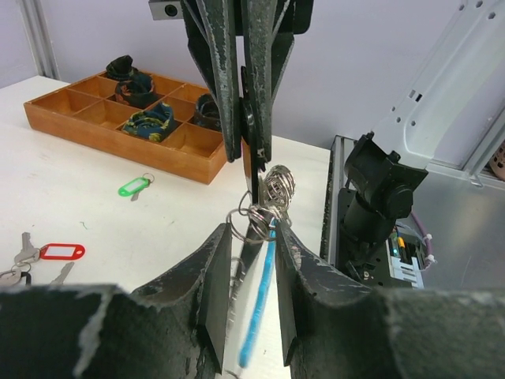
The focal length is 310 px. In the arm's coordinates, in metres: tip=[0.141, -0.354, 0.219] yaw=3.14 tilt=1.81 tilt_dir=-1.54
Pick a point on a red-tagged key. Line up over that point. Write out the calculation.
Red-tagged key: pixel (64, 252)
Where the gripper would land: (252, 228)
Error right in the image ≈ -0.202 m
Error up in the image ≈ 0.138 m, after correcting for the viewing angle (in raw pixels, the point is below the landing spot)
Image right, in the arm's axes = (cos(yaw), sin(yaw)) = (cos(3.14), sin(3.14)) = (-1.000, 0.002)
Image up, in the arm's axes = (-sin(yaw), cos(yaw)) = (-0.002, -1.000)
Move = error right * image right + error up * image up = -0.202 * (-1.000, 0.002) + 0.138 * (-0.002, -1.000) = (0.202, -0.138) m
Goal = tip + move = (0.141, -0.354) + (0.202, -0.138) = (0.343, -0.492) m
Length of the move = sqrt(0.202^2 + (-0.138)^2) = 0.245 m
Lined up before moving (within 0.02 m)? 0.245 >= 0.02, so no
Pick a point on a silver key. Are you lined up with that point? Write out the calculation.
Silver key: pixel (67, 268)
Where the gripper would land: (252, 228)
Error right in the image ≈ -0.188 m
Error up in the image ≈ 0.117 m, after correcting for the viewing angle (in raw pixels, the point is below the landing spot)
Image right, in the arm's axes = (cos(yaw), sin(yaw)) = (cos(3.14), sin(3.14)) = (-1.000, 0.002)
Image up, in the arm's axes = (-sin(yaw), cos(yaw)) = (-0.002, -1.000)
Move = error right * image right + error up * image up = -0.188 * (-1.000, 0.002) + 0.117 * (-0.002, -1.000) = (0.188, -0.117) m
Goal = tip + move = (0.141, -0.354) + (0.188, -0.117) = (0.329, -0.471) m
Length of the move = sqrt(0.188^2 + (-0.117)^2) = 0.221 m
Lined up (within 0.02 m)? 0.221 >= 0.02, so no
